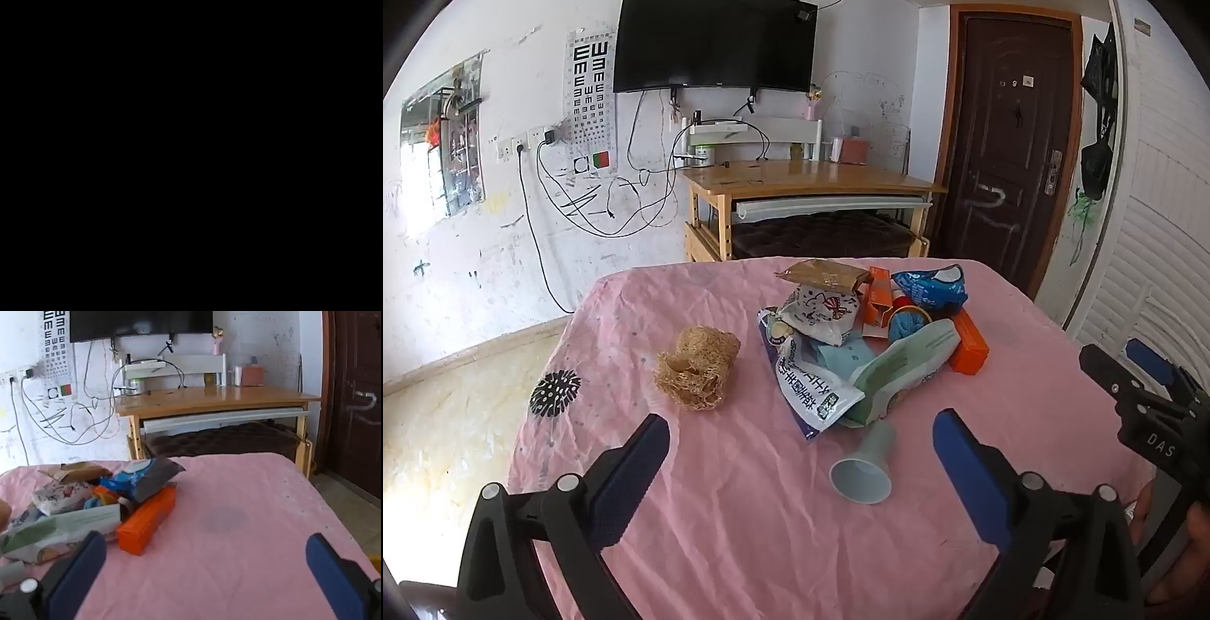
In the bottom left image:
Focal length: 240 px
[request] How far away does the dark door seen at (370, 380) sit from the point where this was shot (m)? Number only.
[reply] 1.31
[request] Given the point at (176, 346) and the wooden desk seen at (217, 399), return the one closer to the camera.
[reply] wooden desk seen at (217, 399)
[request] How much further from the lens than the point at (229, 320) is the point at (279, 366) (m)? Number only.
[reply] 0.27
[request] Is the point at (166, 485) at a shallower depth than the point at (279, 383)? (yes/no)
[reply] yes
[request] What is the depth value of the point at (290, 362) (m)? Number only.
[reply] 1.87
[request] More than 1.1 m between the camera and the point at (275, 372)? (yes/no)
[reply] yes
